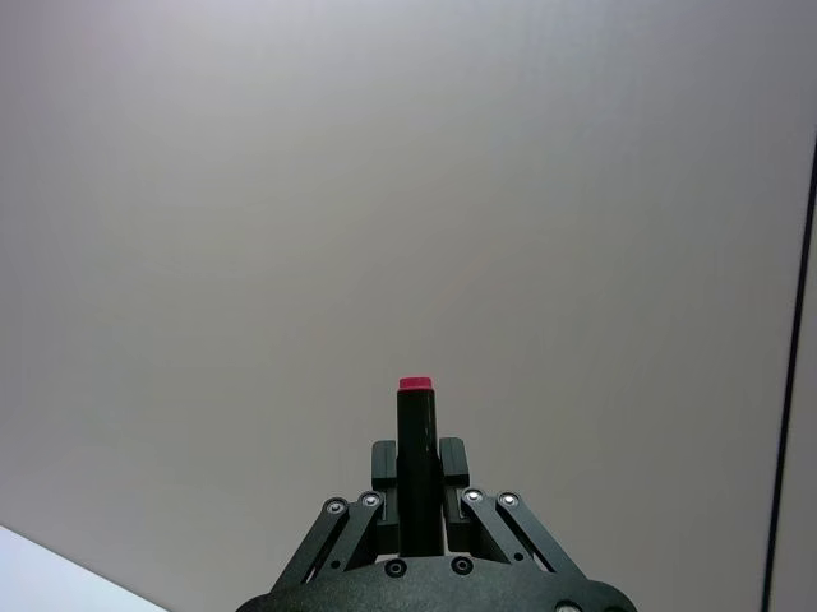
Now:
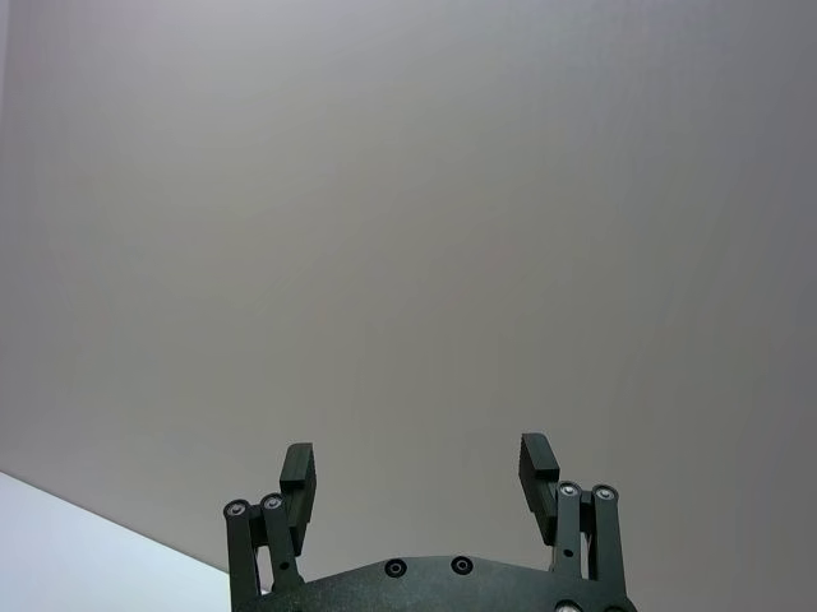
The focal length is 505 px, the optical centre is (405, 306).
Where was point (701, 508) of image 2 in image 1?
[612, 570]
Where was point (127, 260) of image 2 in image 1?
[90, 286]
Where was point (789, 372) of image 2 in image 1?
[692, 453]
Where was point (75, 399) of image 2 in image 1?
[22, 420]
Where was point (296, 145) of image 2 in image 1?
[269, 196]
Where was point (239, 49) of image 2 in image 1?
[222, 97]
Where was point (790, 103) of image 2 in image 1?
[704, 218]
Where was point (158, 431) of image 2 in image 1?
[107, 459]
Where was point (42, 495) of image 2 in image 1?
out of view
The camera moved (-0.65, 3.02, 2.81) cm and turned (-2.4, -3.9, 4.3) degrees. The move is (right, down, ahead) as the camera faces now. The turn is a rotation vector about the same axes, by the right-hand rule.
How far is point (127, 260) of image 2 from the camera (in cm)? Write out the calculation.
Same point in image 1: (90, 286)
Lens distortion: small
Without the rotation = (90, 286) rotated by (2.4, 3.9, -4.3) degrees = (134, 288)
Parallax in y = 288 - 260 = 28 px
Pixels from centre = 288 - 306 = -18 px
Depth = (focal length * move down - pixels from centre * move ahead) / parallax = (505 * 3.02 - (-18) * 2.81) / 28 = (1525.1 - (-50.58)) / 28 = 1575.68 / 28 = 56.3 cm
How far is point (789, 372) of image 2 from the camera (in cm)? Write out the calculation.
Same point in image 1: (692, 453)
Lens distortion: small
Without the rotation = (692, 453) rotated by (2.4, 3.9, -4.3) degrees = (746, 412)
Parallax in x = 746 - 789 = -43 px
Pixels from centre = 746 - 405 = 341 px
Depth = (focal length * move right - pixels from centre * move ahead) / parallax = (505 * (-0.65) - 341 * 2.81) / (-43) = (-328.25 - 958.21) / (-43) = -1286.46 / (-43) = 29.9 cm
